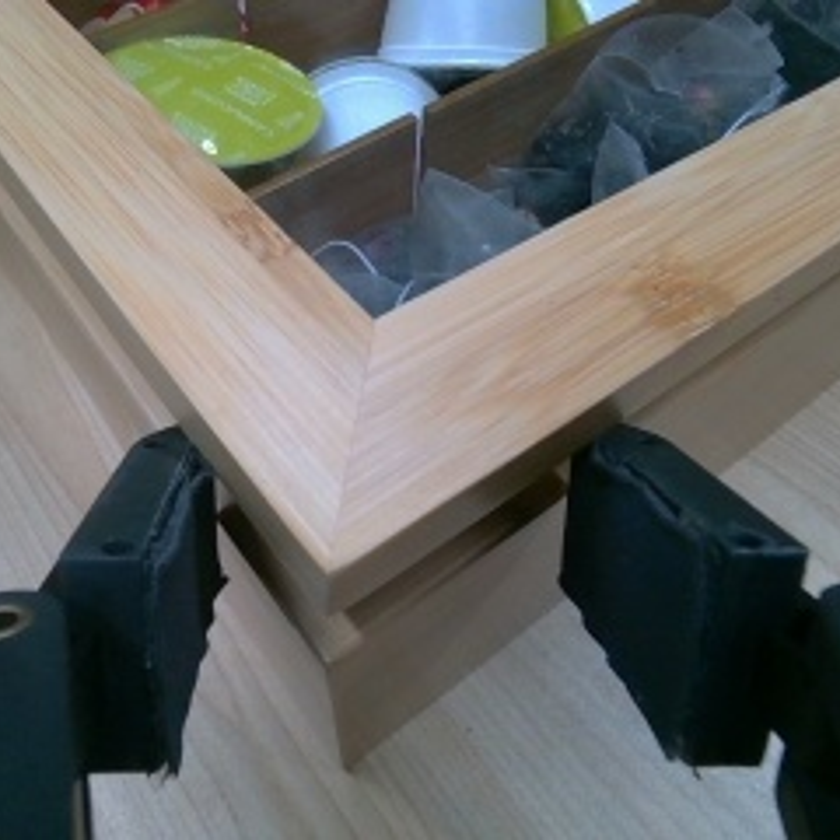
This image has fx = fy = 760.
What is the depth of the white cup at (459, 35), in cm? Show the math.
Real size ≈ 4.1 cm
Edge pixels: (383, 35), (544, 35)
Size in pixels = 544 - 383 = 161 px
Distance = focal length × real size / size in pixels = 760 × 4.1 / 161 = 19.4 cm
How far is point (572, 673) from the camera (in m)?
0.163
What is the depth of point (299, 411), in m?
0.081
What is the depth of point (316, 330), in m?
0.087
